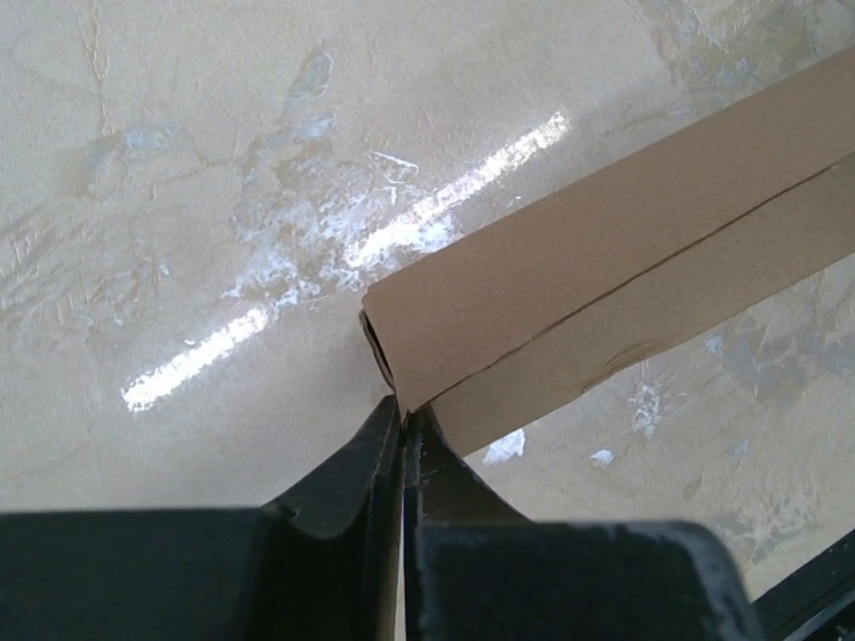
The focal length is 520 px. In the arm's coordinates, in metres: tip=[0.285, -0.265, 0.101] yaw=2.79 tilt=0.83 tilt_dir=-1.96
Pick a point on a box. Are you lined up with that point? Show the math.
Box: pixel (604, 274)
Spot straight below the gripper: (405, 374)
Offset right in the picture ≈ 0.051 m
Offset up in the picture ≈ 0.038 m
Picture right, in the arm's axes = (cos(yaw), sin(yaw)) = (cos(2.79), sin(2.79)) = (-0.939, 0.344)
Picture up, in the arm's axes = (-sin(yaw), cos(yaw)) = (-0.344, -0.939)
Move = offset right * picture right + offset up * picture up = 0.051 * (-0.939, 0.344) + 0.038 * (-0.344, -0.939) = (-0.061, -0.018) m
Target = tip + move = (0.285, -0.265) + (-0.061, -0.018) = (0.224, -0.283) m
Length of the move = sqrt((-0.061)^2 + (-0.018)^2) = 0.064 m
Lined up (within 0.02 m)? 0.064 >= 0.02, so no
